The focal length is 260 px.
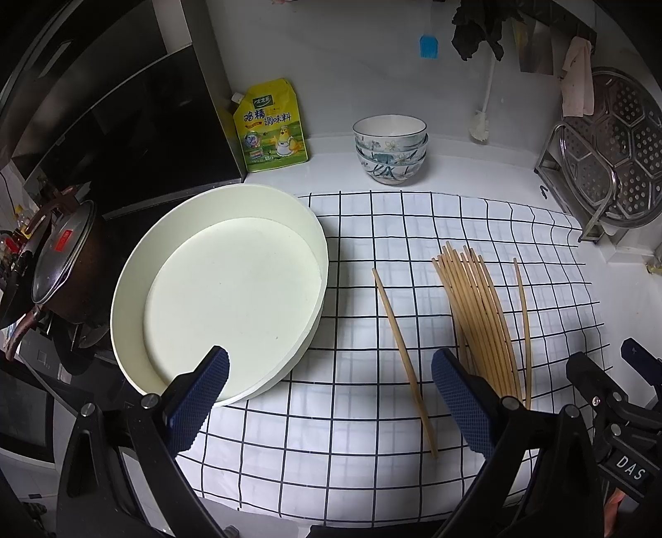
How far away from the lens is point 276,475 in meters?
0.202

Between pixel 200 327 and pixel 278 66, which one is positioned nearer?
pixel 200 327

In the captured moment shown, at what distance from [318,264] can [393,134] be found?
0.273 m

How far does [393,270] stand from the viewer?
12.56 inches

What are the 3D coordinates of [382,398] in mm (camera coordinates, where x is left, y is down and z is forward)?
(-54, 127, 241)

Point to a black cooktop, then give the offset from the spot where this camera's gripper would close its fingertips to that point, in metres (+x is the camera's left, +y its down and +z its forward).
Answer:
[137, 137], offset (0.380, -0.311, 0.200)

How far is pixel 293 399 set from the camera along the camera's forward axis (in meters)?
0.248

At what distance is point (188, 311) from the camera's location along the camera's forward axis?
0.948 feet

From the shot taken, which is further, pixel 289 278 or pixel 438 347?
pixel 289 278

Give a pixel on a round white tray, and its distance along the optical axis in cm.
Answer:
(223, 289), 30.1 cm

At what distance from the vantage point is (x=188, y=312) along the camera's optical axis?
11.34 inches

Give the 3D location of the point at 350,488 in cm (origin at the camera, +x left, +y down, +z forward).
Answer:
(-2.0, 21.3, 19.1)

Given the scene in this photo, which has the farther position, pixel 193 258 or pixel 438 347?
pixel 193 258

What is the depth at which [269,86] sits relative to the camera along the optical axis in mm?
353

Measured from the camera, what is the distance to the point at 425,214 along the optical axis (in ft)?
1.166

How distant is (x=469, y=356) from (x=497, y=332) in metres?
0.049

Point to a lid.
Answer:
(62, 265)

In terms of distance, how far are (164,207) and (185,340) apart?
360mm

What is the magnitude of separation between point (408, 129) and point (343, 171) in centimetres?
14.4

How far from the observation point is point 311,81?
1.152 ft
